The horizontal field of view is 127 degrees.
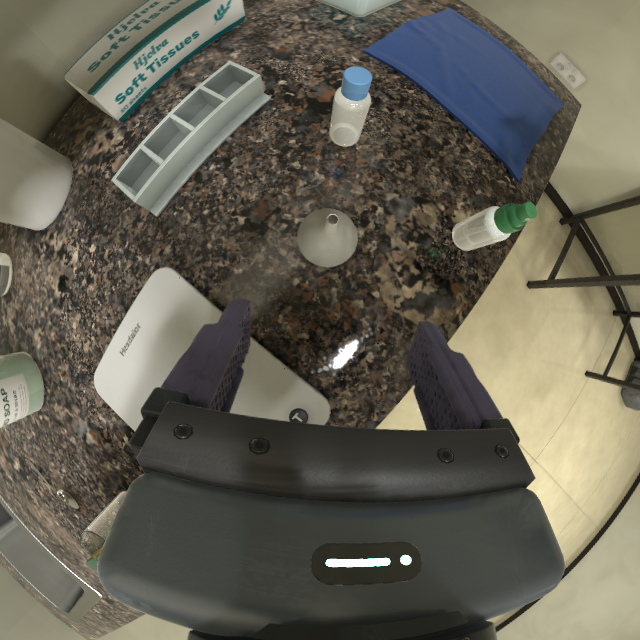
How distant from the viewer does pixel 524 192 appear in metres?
0.271

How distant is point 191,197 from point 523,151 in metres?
0.403

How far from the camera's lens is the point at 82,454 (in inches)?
10.60

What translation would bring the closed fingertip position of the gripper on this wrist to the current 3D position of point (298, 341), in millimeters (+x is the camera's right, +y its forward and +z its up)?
(-27, 118, -13)

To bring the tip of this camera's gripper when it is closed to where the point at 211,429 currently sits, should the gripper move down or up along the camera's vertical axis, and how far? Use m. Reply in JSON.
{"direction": "down", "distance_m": 0.018}

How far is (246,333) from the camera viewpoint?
143 millimetres

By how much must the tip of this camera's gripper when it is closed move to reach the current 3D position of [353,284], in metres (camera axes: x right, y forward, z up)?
(0.024, 0.117, 0.041)

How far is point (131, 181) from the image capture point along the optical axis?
24.2cm

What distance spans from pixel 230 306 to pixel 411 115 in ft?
0.976

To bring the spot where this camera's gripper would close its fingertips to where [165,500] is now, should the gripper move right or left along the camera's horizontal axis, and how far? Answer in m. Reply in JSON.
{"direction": "left", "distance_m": 0.035}

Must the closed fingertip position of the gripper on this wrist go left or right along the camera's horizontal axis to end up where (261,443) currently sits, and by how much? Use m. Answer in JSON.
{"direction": "left", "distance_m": 0.020}

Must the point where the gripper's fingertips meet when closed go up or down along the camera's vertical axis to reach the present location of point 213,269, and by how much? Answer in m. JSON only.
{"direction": "up", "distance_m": 0.056}

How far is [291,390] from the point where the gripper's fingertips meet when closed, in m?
0.122

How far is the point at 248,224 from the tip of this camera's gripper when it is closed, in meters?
0.166

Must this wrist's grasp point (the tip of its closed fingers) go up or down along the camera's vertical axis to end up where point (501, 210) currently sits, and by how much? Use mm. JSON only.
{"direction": "up", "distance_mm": 94}

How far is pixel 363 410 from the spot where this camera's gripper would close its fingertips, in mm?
155

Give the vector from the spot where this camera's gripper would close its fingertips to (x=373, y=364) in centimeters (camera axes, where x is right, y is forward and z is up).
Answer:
(4.5, 12.2, -3.6)

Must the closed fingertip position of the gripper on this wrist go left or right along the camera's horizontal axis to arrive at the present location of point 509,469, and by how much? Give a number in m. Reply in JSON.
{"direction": "right", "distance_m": 0.040}

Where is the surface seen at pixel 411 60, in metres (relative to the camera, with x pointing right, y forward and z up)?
(0.117, 0.251, 0.331)

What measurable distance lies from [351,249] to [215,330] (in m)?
0.176
